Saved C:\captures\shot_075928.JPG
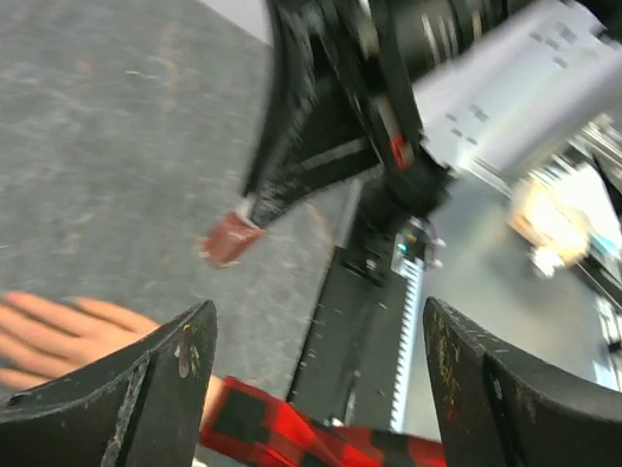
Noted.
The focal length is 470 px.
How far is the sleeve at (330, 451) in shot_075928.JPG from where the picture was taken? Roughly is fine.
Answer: 39 cm.
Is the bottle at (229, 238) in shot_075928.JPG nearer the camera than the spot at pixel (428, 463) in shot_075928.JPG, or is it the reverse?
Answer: The bottle at (229, 238) in shot_075928.JPG.
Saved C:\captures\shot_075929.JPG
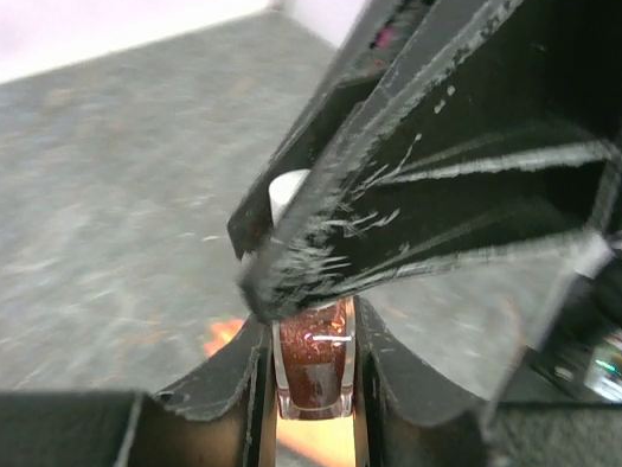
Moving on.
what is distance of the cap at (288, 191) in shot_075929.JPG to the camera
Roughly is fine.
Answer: 10 cm.
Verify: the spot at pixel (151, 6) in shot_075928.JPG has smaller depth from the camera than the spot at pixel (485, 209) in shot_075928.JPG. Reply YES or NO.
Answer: YES.
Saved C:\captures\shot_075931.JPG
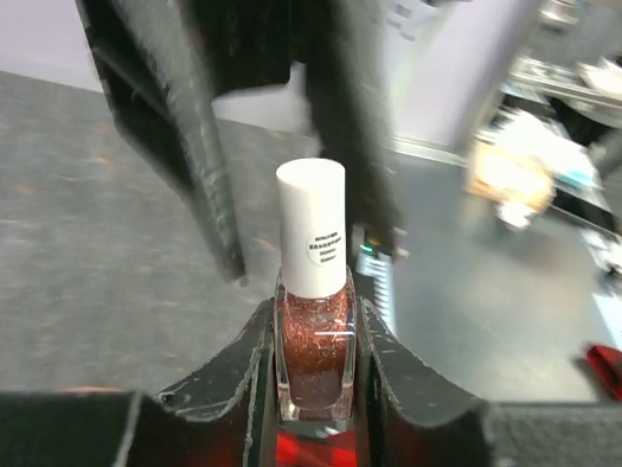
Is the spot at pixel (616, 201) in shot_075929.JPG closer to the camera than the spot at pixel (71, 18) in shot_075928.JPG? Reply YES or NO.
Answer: YES.
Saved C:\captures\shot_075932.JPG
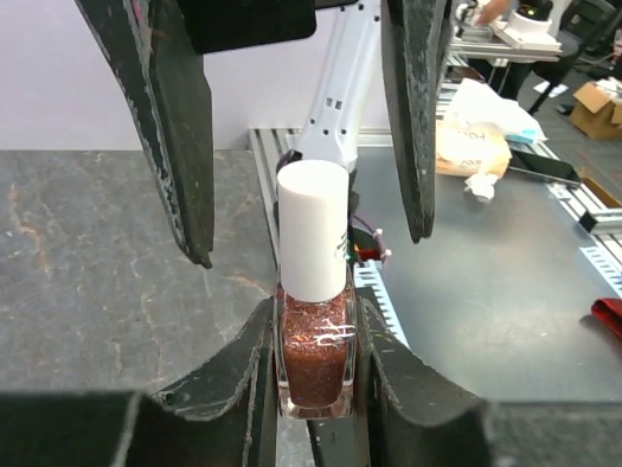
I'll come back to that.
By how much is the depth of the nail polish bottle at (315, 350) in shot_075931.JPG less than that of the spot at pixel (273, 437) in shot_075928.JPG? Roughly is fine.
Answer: 26 cm.
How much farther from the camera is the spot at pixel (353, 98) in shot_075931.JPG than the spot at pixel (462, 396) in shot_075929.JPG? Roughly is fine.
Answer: 4 cm.
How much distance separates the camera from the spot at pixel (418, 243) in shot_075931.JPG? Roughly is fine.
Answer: 70 cm.
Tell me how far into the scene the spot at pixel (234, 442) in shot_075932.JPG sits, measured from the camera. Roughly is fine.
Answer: 6 cm.
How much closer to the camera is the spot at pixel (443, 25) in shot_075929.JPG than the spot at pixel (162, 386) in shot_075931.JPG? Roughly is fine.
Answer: 39 cm.
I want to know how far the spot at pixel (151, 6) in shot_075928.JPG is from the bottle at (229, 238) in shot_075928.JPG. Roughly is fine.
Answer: 57 cm.
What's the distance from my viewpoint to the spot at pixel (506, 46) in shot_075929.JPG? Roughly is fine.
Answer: 8 cm.
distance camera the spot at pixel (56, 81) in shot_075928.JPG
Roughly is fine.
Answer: 53 cm.
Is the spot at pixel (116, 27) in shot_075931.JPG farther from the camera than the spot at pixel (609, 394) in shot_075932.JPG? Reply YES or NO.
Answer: NO.
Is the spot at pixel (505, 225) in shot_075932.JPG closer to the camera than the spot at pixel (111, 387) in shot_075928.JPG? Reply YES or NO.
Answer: NO.
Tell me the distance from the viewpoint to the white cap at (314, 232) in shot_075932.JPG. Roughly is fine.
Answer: 10 cm.
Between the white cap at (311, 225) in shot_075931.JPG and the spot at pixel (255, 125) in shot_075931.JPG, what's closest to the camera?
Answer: The white cap at (311, 225) in shot_075931.JPG.
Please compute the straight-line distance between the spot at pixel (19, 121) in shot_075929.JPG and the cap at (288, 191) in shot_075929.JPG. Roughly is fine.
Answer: 59 cm.
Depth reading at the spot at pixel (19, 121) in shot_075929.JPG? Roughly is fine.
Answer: 57 cm.
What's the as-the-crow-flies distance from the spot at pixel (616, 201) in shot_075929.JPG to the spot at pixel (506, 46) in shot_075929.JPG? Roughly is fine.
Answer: 4 cm.
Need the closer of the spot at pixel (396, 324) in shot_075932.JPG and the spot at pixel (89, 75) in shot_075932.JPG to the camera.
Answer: The spot at pixel (396, 324) in shot_075932.JPG.
